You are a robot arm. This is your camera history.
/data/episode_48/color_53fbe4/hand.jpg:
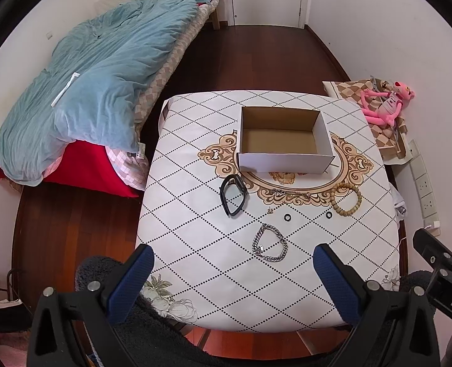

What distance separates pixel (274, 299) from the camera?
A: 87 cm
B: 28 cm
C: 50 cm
B
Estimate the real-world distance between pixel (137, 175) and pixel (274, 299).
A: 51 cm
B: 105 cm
A
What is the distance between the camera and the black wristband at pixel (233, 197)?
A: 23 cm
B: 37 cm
B
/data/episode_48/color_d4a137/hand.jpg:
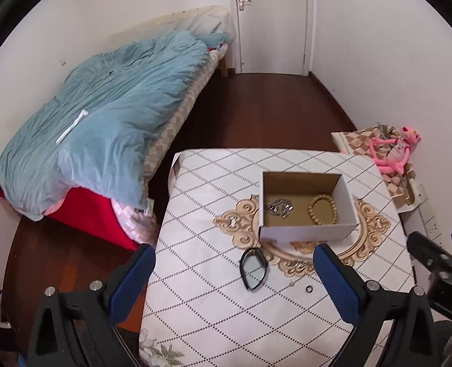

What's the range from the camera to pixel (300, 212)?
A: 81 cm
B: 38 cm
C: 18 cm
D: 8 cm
B
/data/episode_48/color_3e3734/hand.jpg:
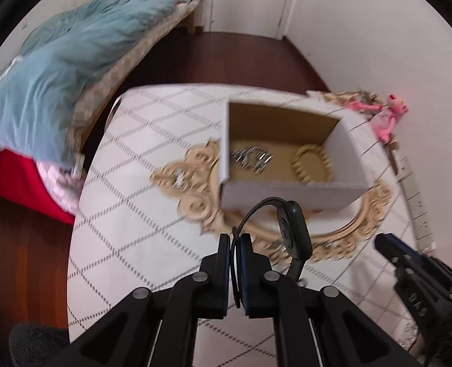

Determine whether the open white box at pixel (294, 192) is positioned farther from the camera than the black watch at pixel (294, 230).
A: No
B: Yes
B
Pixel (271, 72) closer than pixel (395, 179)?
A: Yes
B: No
B
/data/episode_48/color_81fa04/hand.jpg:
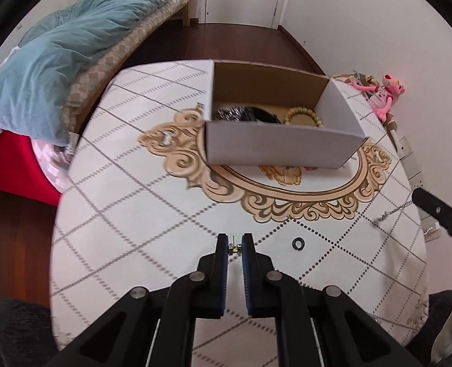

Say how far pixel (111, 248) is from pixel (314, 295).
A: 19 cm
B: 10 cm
A
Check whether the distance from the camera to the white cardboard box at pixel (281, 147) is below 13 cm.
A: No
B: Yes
A
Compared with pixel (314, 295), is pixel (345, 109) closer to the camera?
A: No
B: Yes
A
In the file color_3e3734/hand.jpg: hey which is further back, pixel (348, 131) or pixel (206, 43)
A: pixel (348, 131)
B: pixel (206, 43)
B
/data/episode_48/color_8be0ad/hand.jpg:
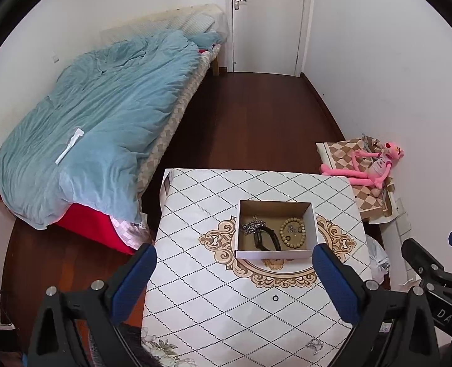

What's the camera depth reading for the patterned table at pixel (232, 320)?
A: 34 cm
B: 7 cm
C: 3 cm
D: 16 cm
A
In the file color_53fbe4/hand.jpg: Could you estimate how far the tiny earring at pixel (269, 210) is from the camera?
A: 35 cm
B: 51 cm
A
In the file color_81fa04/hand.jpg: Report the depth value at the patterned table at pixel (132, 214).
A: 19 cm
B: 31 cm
A
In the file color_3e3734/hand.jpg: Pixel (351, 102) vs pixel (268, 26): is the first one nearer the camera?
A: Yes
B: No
A
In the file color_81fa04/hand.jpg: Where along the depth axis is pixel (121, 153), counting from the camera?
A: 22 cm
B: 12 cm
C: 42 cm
A
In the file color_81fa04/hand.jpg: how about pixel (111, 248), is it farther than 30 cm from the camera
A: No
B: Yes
A
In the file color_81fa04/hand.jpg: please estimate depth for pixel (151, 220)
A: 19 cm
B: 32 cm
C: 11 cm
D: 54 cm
A
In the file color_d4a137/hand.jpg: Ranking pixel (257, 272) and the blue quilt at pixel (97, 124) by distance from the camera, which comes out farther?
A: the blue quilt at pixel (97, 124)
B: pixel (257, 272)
A
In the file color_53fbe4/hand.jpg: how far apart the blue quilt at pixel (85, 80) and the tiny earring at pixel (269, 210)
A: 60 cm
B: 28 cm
A
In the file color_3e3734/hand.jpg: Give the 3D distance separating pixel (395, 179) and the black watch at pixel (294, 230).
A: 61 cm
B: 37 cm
B
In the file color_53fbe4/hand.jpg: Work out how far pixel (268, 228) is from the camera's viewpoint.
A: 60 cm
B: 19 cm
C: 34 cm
C
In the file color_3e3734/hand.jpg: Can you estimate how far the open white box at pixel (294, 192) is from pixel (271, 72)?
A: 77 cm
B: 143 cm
B
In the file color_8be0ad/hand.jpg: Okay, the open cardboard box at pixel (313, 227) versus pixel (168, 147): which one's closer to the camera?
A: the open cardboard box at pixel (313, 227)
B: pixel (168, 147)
A
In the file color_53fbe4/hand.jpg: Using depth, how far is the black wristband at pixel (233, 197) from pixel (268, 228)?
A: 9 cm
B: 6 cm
A
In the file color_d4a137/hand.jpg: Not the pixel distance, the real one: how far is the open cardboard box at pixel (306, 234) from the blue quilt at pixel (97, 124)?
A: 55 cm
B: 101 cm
A
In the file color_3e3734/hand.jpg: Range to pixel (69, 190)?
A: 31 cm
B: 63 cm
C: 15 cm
A
